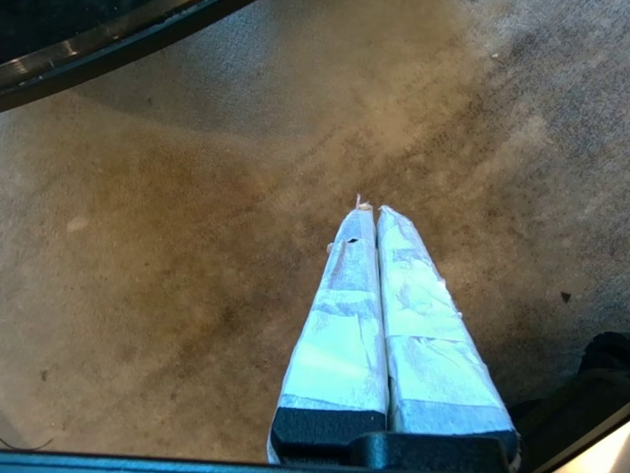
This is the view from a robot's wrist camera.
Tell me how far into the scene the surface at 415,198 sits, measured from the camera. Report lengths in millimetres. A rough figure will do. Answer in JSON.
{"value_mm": 549}
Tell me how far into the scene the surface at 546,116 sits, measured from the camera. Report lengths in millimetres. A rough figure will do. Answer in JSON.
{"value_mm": 536}
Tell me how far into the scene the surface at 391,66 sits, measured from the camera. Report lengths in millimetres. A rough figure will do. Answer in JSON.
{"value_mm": 546}
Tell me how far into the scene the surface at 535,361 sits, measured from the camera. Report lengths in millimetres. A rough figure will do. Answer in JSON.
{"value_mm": 547}
